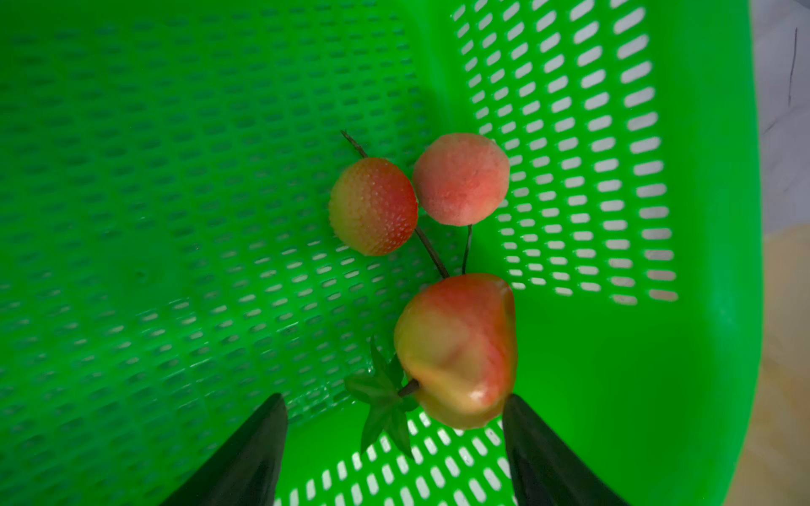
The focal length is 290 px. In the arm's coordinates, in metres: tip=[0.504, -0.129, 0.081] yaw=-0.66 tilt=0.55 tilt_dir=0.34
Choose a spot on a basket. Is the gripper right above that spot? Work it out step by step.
Basket: at (701, 219)
Spot straight below the gripper: (376, 381)
Offset right in the picture ≈ 0.089 m
Offset up in the picture ≈ 0.059 m
Picture right, in the arm's axes = (cos(yaw), sin(yaw)) = (cos(-0.66), sin(-0.66)) = (0.790, -0.613)
Picture up, in the arm's axes = (-sin(yaw), cos(yaw)) = (0.613, 0.790)
Move = offset right × picture right + offset up × picture up = 0.089 × (0.790, -0.613) + 0.059 × (0.613, 0.790) = (0.106, -0.008) m
Goal = tip + move = (0.504, -0.129) + (0.106, -0.008) = (0.610, -0.137) m
Length of the move = √(0.106² + (-0.008)²) = 0.106 m
Lined up (within 0.02 m)? 0.106 ≥ 0.02, so no
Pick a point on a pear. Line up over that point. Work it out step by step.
Pear: at (456, 350)
Spot straight below the gripper: (376, 381)
Offset right in the picture ≈ 0.025 m
Offset up in the picture ≈ 0.015 m
Picture right, in the arm's axes = (cos(yaw), sin(yaw)) = (cos(-0.66), sin(-0.66)) = (0.790, -0.613)
Picture up, in the arm's axes = (-sin(yaw), cos(yaw)) = (0.613, 0.790)
Move = offset right × picture right + offset up × picture up = 0.025 × (0.790, -0.613) + 0.015 × (0.613, 0.790) = (0.029, -0.003) m
Goal = tip + move = (0.504, -0.129) + (0.029, -0.003) = (0.533, -0.132) m
Length of the move = √(0.029² + (-0.003)²) = 0.029 m
Lined up already (within 0.02 m)? 0.029 ≥ 0.02, so no
